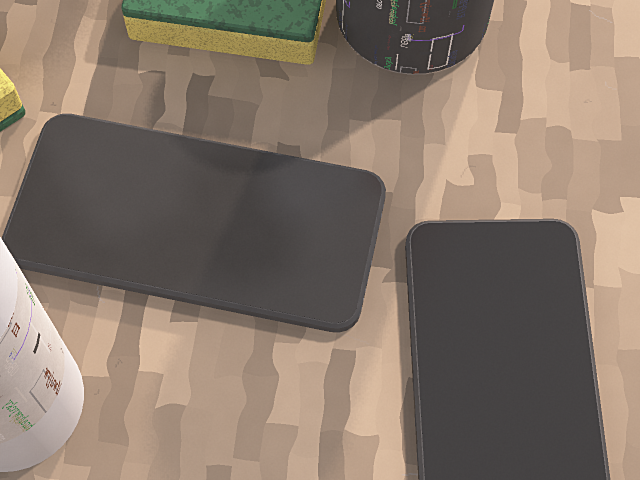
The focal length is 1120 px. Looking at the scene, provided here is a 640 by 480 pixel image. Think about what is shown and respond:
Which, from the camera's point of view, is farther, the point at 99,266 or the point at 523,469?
the point at 99,266

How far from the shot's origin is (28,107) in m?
0.521

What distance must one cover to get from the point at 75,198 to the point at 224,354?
9.7 cm

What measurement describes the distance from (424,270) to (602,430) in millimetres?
98

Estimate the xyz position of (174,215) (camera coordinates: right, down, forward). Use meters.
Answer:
(-0.064, -0.011, 0.489)

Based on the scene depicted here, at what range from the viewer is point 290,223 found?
19.21 inches

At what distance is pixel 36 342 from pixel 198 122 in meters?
0.166

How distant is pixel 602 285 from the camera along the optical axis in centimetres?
48.5

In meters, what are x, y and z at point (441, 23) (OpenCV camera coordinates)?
(0.053, -0.095, 0.490)

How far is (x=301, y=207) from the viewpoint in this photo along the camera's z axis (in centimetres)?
49.1

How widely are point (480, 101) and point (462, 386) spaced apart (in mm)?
142

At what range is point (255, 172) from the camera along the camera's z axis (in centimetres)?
49.8

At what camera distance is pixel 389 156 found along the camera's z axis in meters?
0.512

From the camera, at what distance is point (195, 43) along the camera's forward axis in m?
0.529

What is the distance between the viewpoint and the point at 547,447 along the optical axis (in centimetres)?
44.7

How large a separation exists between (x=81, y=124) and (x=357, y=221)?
13.4cm

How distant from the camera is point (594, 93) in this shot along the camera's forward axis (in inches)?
20.72

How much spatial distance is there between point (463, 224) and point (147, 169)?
14.2cm

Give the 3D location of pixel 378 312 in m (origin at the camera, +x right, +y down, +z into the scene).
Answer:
(0.025, 0.031, 0.480)

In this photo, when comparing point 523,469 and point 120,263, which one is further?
point 120,263
